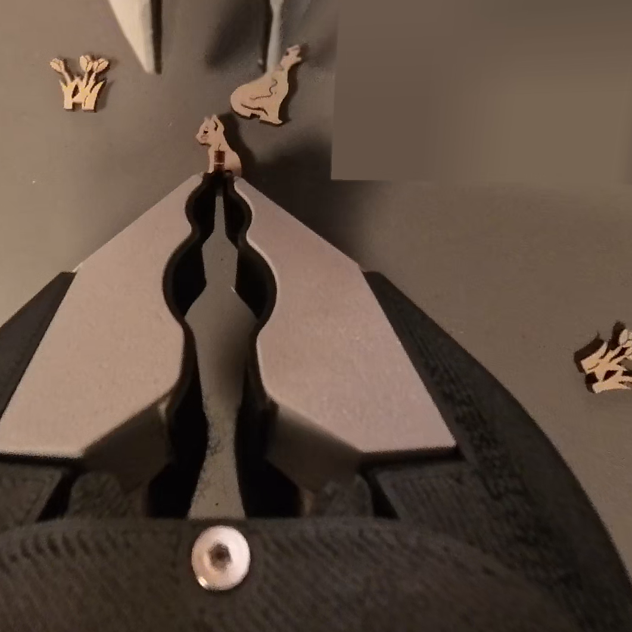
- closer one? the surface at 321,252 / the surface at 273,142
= surface at 321,252
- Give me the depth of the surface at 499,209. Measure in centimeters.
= 16.8
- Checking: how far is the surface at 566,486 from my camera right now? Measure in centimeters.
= 7.3
